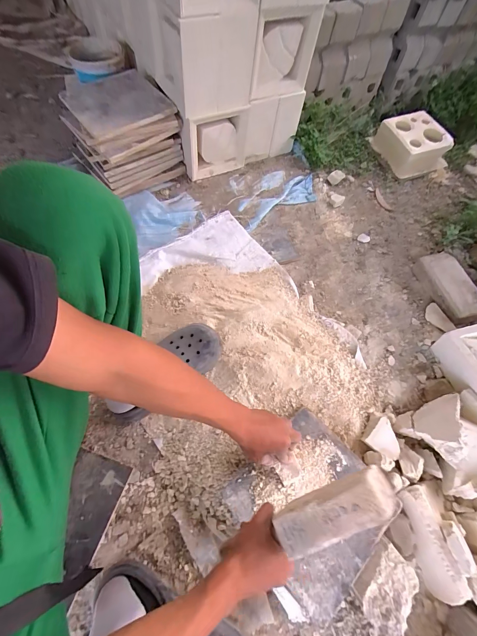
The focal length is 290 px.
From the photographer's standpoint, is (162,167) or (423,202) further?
(423,202)

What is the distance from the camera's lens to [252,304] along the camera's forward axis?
73.0cm

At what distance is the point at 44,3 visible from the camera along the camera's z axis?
3.808 ft

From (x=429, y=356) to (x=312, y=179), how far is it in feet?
2.289

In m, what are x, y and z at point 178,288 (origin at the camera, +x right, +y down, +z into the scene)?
(-0.158, -0.077, 0.777)

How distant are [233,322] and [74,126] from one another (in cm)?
69.2

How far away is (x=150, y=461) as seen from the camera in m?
0.609

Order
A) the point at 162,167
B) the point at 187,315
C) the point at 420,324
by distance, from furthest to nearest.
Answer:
the point at 162,167 > the point at 420,324 > the point at 187,315

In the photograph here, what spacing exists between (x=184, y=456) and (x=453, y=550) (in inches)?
19.48

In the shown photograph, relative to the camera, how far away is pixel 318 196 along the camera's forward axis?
40.36 inches

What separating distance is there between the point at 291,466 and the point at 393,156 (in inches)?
46.60

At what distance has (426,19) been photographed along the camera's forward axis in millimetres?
1032

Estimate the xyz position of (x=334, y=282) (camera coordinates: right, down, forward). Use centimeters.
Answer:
(28.2, -10.5, 86.5)

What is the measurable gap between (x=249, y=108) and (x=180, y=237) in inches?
17.20

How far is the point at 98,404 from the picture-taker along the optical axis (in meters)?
0.655

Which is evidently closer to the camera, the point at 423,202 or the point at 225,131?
the point at 225,131

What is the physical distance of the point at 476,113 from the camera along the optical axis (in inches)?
47.28

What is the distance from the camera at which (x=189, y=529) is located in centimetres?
55.0

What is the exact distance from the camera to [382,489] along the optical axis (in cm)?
37.2

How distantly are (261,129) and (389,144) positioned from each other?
535 millimetres

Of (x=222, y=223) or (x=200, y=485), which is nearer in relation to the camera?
(x=200, y=485)

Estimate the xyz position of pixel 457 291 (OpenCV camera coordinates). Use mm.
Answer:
(605, -73, 816)

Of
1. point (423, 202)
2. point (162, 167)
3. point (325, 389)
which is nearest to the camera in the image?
point (325, 389)
